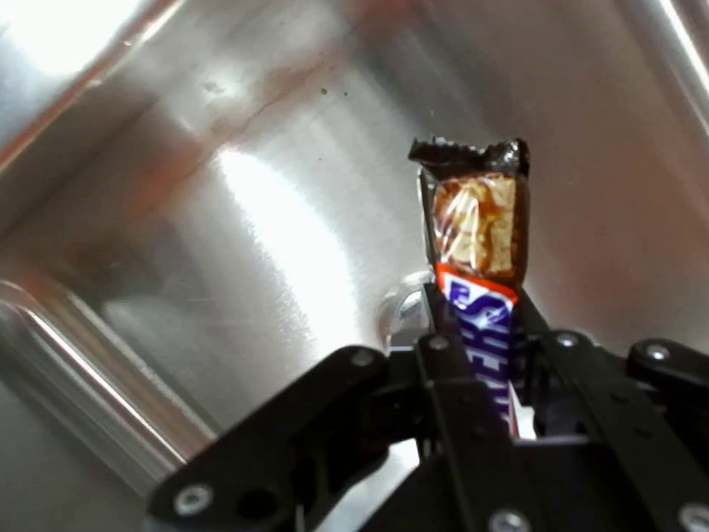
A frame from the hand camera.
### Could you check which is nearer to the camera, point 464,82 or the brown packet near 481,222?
The brown packet near 481,222.

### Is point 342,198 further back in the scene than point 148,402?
No.

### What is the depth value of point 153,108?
28.3 centimeters.

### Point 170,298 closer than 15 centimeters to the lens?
No.

